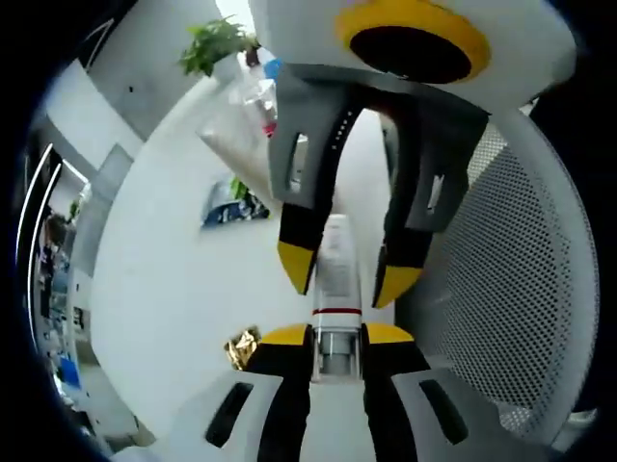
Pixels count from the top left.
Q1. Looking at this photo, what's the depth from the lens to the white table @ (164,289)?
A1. Estimated at 11.0 in.

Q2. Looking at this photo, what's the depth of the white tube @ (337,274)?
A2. Estimated at 4.9 in.

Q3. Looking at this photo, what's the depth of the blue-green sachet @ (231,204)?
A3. Estimated at 11.9 in.

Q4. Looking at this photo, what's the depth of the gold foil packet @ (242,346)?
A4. Estimated at 8.5 in.

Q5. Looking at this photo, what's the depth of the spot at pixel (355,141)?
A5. Estimated at 11.8 in.

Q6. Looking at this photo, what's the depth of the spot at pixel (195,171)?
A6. Estimated at 14.9 in.

